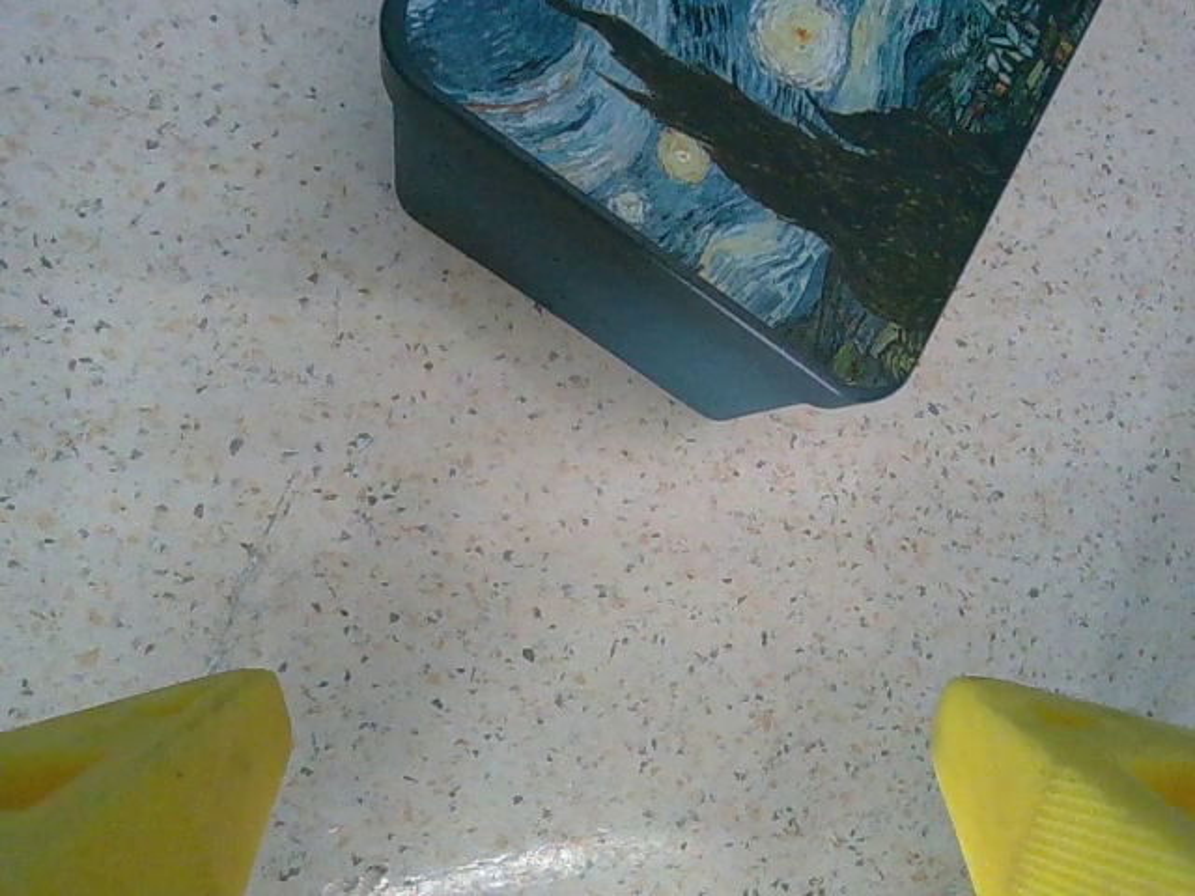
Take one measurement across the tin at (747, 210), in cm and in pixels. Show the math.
Physical span ≈ 14.7 cm
Opposite edges: (406, 210), (994, 210)
Span in pixels = 994 - 406 = 588 px
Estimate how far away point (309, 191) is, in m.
0.20
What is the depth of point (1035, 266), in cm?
26.0
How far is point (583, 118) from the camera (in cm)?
14.0
